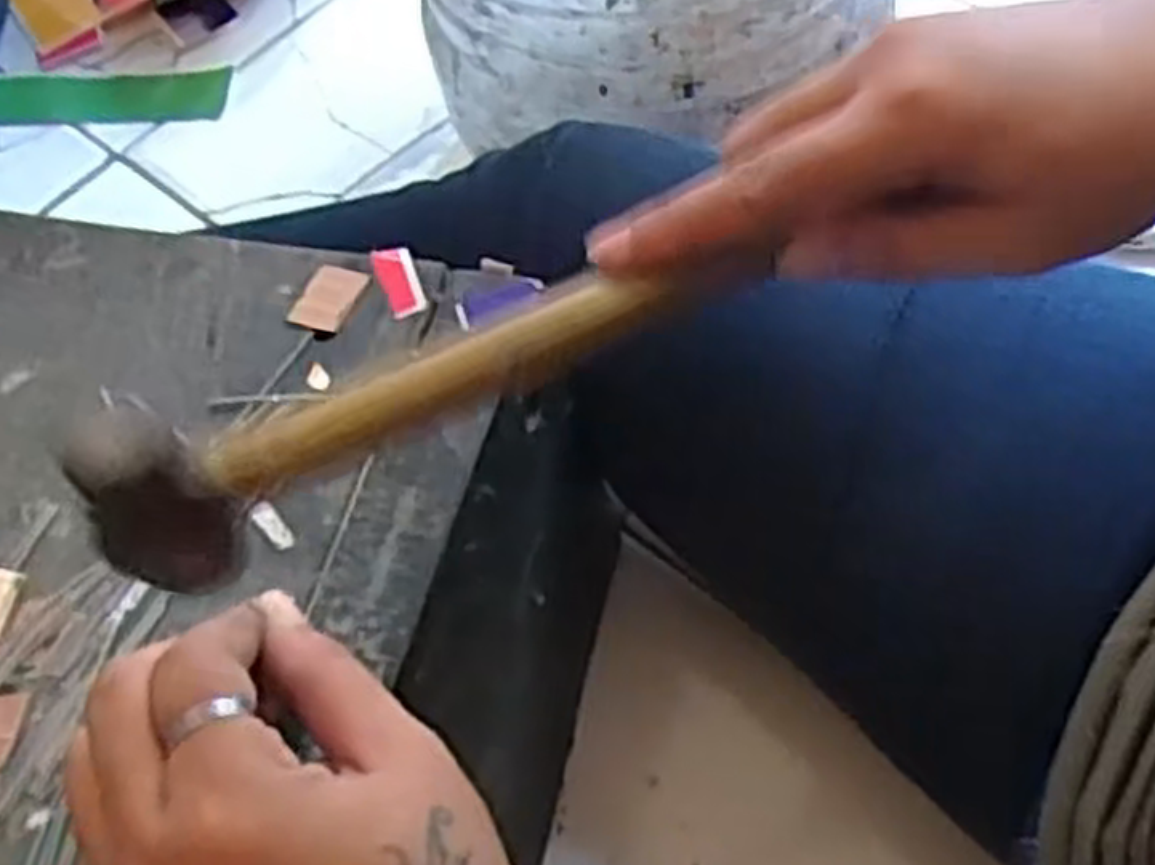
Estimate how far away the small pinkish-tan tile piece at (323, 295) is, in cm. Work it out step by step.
Edges: (351, 268), (308, 331)
Physical span ≈ 2.5 cm
Span in the image = √((351 - 308)² + (331 - 268)²) = 76 px
Focal length ≈ 1210 px
Depth = focal length × physical span / span in the image = 1210 × 2.5 / 76 = 39.8 cm
